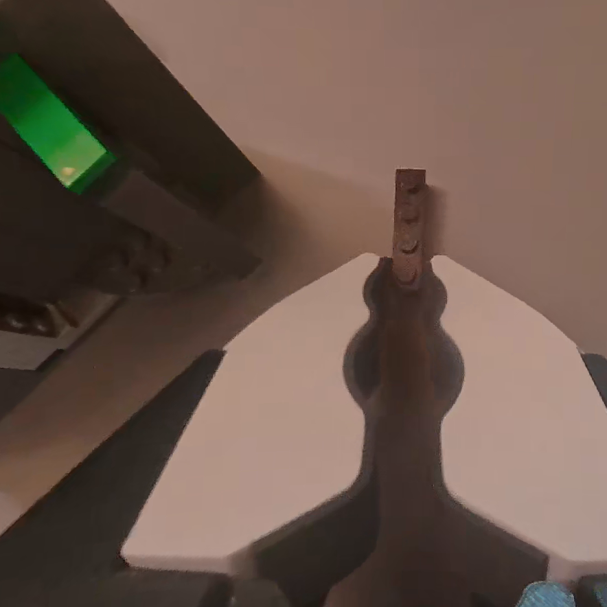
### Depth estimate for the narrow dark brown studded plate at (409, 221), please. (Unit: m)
approximately 0.139 m

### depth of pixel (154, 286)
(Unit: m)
approximately 0.157 m

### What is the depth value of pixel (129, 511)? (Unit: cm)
approximately 7.3 cm

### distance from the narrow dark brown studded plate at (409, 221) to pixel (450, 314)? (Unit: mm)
approximately 46 mm

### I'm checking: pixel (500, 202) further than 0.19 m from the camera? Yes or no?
no

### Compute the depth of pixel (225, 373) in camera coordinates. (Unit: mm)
approximately 93 mm

